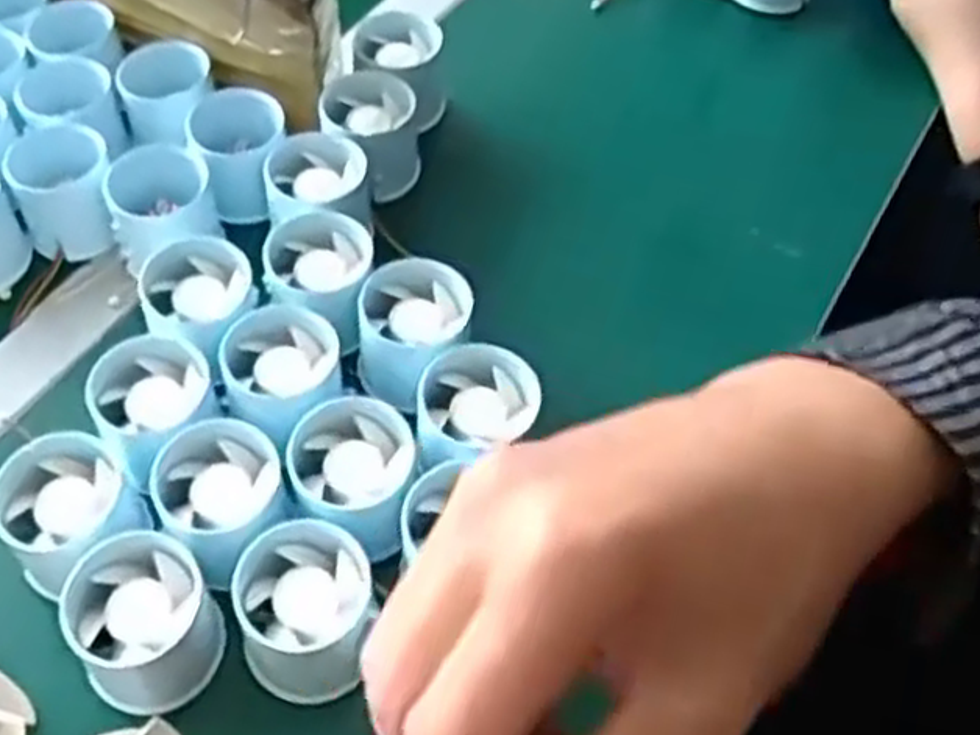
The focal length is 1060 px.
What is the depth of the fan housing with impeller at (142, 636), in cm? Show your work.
Opposite edges: (99, 542), (185, 706)
Physical size ≈ 7.1 cm
Apparent size = √((185 - 99)² + (706 - 542)²) = 185 px
Distance from the camera = focal length × physical size / apparent size = 1060 × 7.1 / 185 = 40.7 cm
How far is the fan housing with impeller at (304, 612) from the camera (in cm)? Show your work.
Opposite edges: (306, 517), (306, 708)
Physical size ≈ 7.4 cm
Apparent size = 708 - 517 = 191 px
Distance from the camera = focal length × physical size / apparent size = 1060 × 7.4 / 191 = 41.1 cm
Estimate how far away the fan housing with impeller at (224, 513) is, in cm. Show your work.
Opposite edges: (226, 417), (219, 592)
Physical size ≈ 7.2 cm
Apparent size = √((226 - 219)² + (592 - 417)²) = 175 px
Distance from the camera = focal length × physical size / apparent size = 1060 × 7.2 / 175 = 43.6 cm
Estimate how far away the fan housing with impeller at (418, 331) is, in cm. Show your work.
Opposite edges: (413, 256), (413, 413)
Physical size ≈ 7.3 cm
Apparent size = 413 - 256 = 157 px
Distance from the camera = focal length × physical size / apparent size = 1060 × 7.3 / 157 = 49.3 cm
